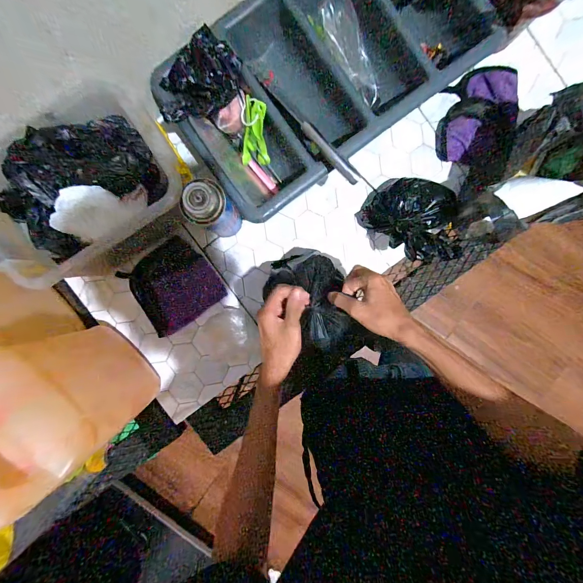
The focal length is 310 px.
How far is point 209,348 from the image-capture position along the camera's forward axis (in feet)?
2.005

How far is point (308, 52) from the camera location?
513 millimetres

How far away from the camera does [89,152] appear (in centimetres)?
42.8

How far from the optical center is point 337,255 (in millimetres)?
605

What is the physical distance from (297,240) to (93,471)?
56.8 centimetres

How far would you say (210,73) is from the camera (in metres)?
0.464

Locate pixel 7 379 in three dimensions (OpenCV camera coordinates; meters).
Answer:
(-0.327, 0.101, 0.352)

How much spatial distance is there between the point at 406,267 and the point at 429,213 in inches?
4.64

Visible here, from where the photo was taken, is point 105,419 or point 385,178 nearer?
point 105,419

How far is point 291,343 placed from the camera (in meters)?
0.418

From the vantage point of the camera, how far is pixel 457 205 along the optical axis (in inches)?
21.54

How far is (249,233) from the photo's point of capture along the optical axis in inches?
23.88

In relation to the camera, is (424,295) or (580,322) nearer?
(424,295)

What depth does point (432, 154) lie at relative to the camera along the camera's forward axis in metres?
0.590

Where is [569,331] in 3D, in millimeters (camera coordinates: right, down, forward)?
(1141, 163, 1253)

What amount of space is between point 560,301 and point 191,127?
1.502m

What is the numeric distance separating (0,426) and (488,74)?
0.895 meters

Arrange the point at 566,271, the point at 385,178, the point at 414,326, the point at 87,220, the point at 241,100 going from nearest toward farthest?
1. the point at 414,326
2. the point at 87,220
3. the point at 241,100
4. the point at 385,178
5. the point at 566,271

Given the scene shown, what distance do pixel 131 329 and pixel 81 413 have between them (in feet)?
0.774

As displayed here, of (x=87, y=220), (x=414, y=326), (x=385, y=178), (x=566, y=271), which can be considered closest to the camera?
(x=414, y=326)

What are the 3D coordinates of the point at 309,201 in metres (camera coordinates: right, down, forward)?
(0.036, -0.177, 0.602)

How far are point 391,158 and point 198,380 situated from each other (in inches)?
22.75

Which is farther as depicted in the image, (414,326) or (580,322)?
(580,322)
